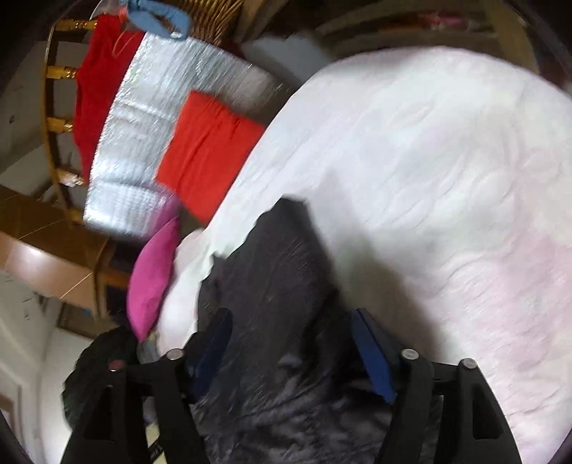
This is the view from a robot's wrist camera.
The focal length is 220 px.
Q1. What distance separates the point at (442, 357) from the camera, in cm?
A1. 11.3 centimeters, roughly.

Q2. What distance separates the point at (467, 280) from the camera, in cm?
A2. 11.5 centimeters, roughly.

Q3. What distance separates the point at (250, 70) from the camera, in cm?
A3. 63.3 centimeters, roughly.

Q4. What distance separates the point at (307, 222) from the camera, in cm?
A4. 22.7 centimeters, roughly.

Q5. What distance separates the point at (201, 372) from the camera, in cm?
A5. 6.8 centimeters, roughly.

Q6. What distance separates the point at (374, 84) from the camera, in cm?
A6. 24.4 centimeters, roughly.

